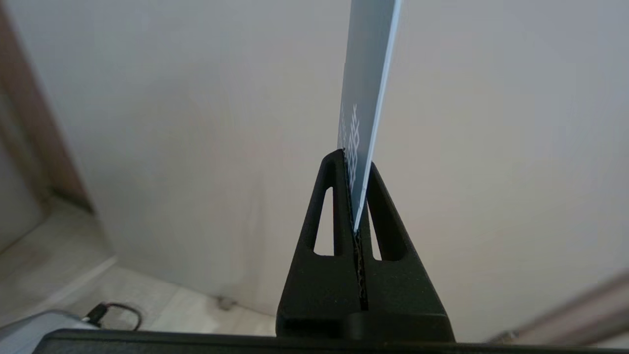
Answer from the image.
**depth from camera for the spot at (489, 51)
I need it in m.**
Around 0.302 m.

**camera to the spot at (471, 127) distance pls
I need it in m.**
Around 0.357 m.

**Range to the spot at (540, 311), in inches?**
Around 21.6 in.

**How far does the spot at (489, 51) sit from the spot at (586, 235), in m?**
Around 0.295 m.

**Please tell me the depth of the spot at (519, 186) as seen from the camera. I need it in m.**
Around 0.390 m.

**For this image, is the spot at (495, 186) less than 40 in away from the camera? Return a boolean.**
True

